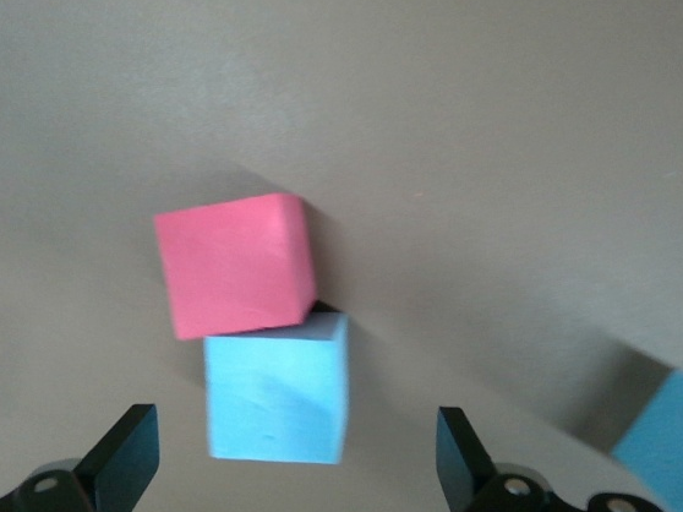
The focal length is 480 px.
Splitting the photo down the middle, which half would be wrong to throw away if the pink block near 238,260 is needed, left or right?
Left
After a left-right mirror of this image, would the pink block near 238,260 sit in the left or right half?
Right
